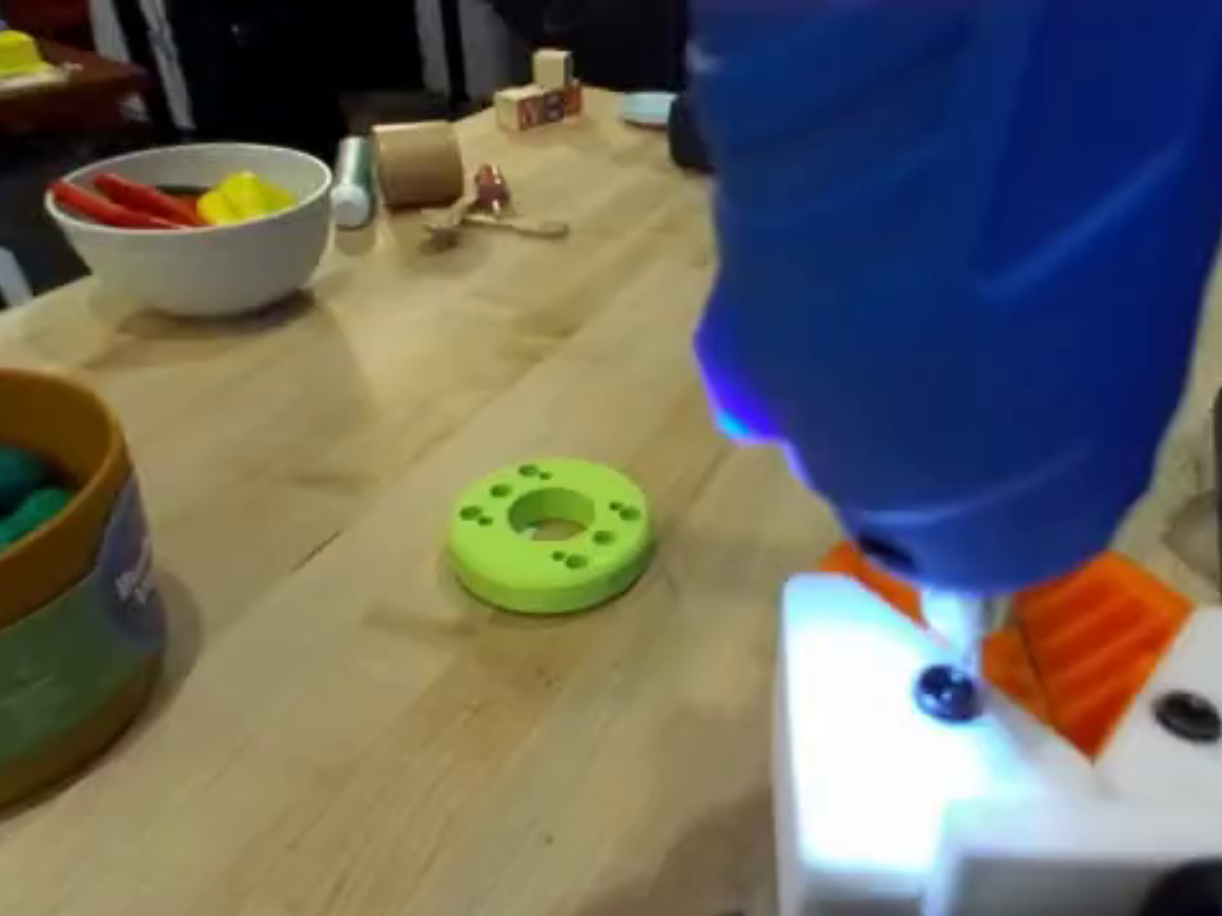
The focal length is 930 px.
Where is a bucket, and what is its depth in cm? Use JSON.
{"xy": [21, 600], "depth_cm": 26.6}
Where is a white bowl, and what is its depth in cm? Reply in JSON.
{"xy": [200, 233], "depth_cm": 49.9}
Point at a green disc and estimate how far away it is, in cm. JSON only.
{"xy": [549, 534], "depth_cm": 42.4}
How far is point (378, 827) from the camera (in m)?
0.306
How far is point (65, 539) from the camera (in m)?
0.273
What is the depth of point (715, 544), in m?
0.431
